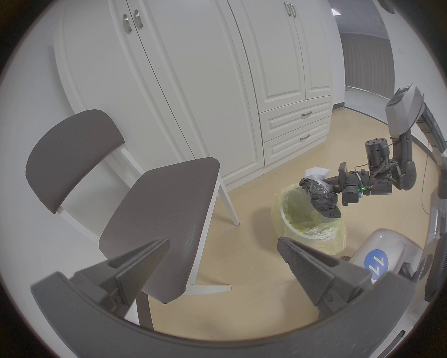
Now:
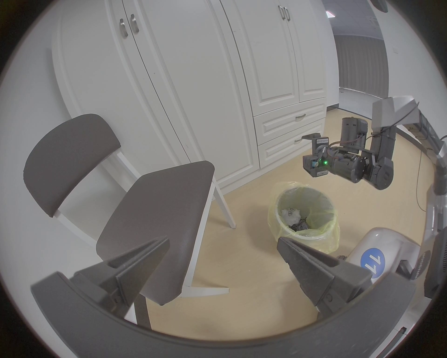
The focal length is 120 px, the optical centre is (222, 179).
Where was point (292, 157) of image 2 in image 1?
[297, 154]
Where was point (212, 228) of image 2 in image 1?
[216, 225]
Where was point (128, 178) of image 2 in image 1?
[132, 174]
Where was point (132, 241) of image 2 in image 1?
[135, 238]
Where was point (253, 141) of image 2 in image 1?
[259, 138]
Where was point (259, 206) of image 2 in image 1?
[264, 204]
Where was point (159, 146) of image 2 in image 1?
[163, 142]
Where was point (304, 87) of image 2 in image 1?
[310, 84]
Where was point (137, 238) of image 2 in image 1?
[140, 235]
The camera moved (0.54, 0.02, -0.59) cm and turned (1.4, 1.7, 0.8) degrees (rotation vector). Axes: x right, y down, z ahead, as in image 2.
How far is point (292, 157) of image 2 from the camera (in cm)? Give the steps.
In image 1: (297, 154)
Lens distortion: too large to triangulate
Depth by eye ≈ 90.7 cm
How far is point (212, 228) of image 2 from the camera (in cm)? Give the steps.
In image 1: (216, 225)
Lens distortion: small
Without the rotation = (216, 225) rotated by (-1.4, -1.7, -0.8) degrees = (213, 229)
Shift in x = 213 − 212 = 1 px, too small to triangulate
Depth by eye ≈ 68.1 cm
